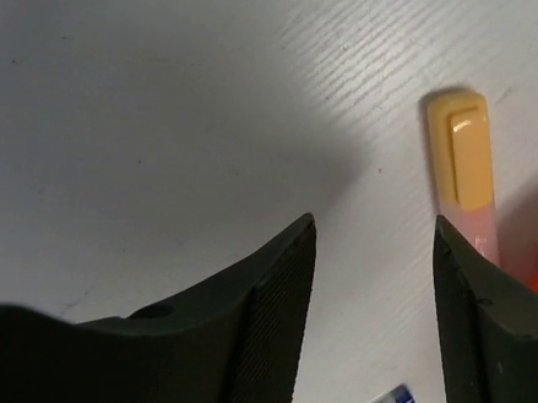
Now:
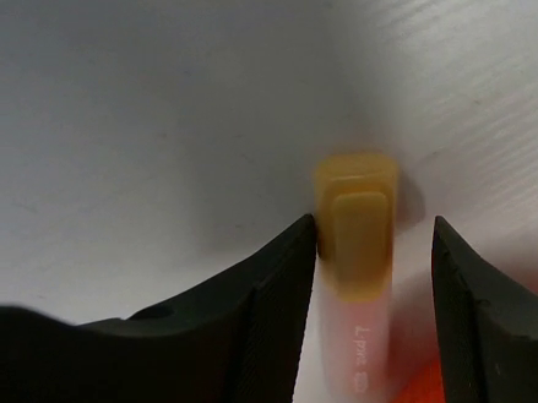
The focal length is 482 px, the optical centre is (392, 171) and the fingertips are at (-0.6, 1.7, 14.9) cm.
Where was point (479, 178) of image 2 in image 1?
out of view
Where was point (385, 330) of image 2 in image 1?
[494, 238]
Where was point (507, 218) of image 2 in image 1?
out of view
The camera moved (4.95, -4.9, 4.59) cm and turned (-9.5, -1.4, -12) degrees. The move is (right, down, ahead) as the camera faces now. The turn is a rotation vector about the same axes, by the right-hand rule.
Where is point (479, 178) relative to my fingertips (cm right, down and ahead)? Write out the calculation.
In image 1: out of view, so can't triangulate
Depth by eye ≈ 15.3 cm
Right of the camera = (x - centre x) · depth / focal length = (479 - 392) · 15.3 / 482 = 2.8 cm
Down from the camera = (y - centre y) · depth / focal length = (178 - 171) · 15.3 / 482 = 0.2 cm
From the fingertips = (right, down, depth) - fingertips = (2.8, 0.2, 15.3) - (-0.6, 1.7, 14.9) = (3.4, -1.5, 0.4) cm
Would closing now pinch that exact spot? maybe
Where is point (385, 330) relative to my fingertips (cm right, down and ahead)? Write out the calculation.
In image 1: (494, 238)
Lens distortion: small
Without the rotation = (494, 238) rotated by (9.5, 1.4, 12) degrees = (497, 179)
Disparity in y = 179 - 330 = -151 px
Pixels from centre = 179 - 171 = 8 px
Depth = (focal length · move down - pixels from centre · move ahead) / disparity = (482 · (-4.9) - 8 · 4.59) / (-151) = (-2361.8 - 36.72) / (-151) = -2398.52 / (-151) = 15.9 cm
Right of the camera = (x - centre x) · depth / focal length = (385 - 392) · 15.9 / 482 = -0.2 cm
Down from the camera = (y - centre y) · depth / focal length = (330 - 171) · 15.9 / 482 = 5.2 cm
From the fingertips = (right, down, depth) - fingertips = (-0.2, 5.2, 15.9) - (-0.6, 1.7, 14.9) = (0.4, 3.5, 1.0) cm
Would closing now pinch that exact spot? no
